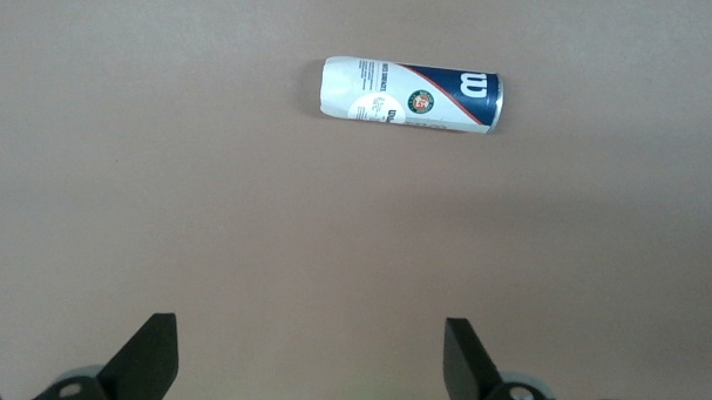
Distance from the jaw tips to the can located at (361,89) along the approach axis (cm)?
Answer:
38.0
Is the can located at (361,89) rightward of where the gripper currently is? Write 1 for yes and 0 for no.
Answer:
1
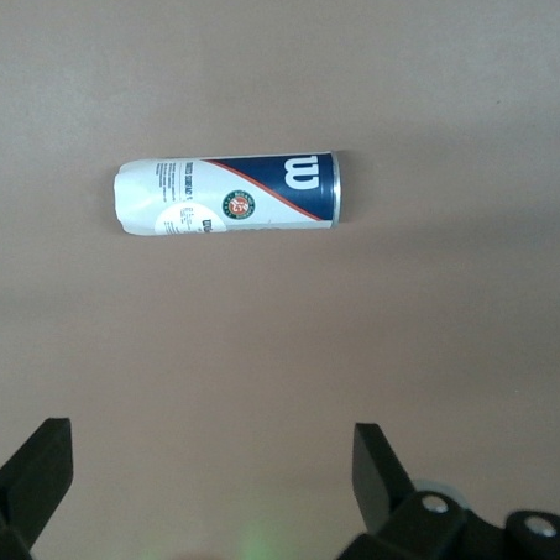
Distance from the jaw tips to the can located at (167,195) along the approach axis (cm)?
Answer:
29.1
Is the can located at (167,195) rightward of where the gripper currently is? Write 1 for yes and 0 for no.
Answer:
0
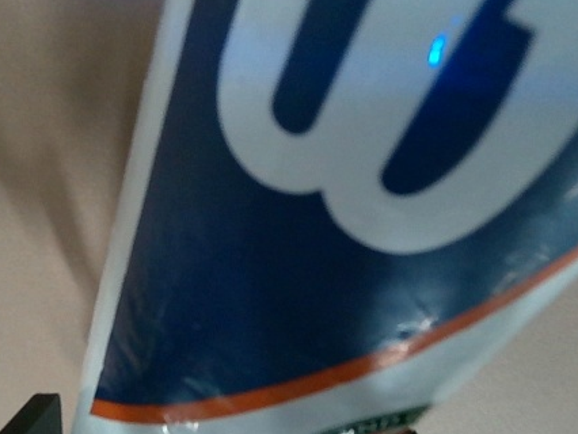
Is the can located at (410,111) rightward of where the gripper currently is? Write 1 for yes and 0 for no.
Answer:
1
